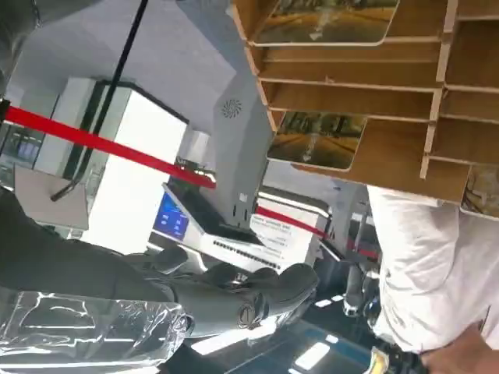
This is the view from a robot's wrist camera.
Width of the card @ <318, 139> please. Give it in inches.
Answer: 1.7 in
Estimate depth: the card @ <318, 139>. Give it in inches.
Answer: 7.1 in
